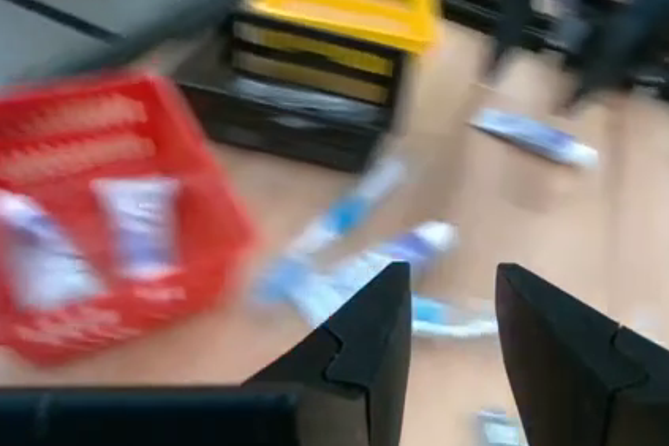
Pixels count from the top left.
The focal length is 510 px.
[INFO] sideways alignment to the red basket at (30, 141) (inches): left: 8.8
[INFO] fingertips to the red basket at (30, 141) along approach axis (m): 0.182
